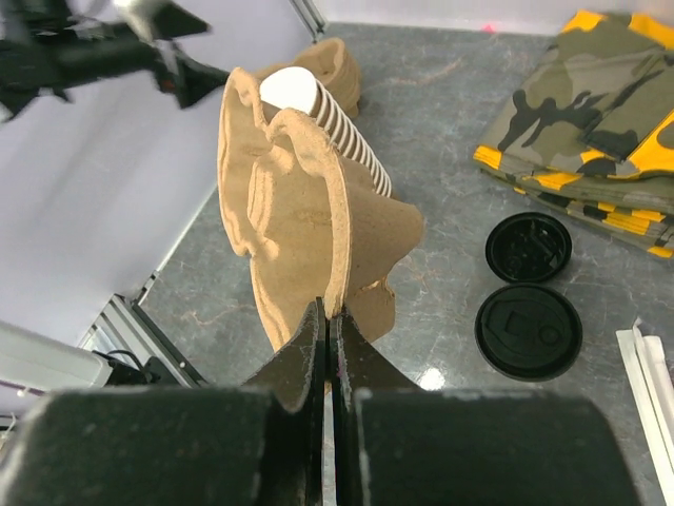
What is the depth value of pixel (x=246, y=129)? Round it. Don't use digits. Twenty-seven centimetres.
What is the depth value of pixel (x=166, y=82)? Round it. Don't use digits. Fifty centimetres.
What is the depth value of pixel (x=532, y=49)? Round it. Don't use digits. Sixty centimetres.
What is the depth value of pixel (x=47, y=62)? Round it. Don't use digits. Forty-two centimetres.
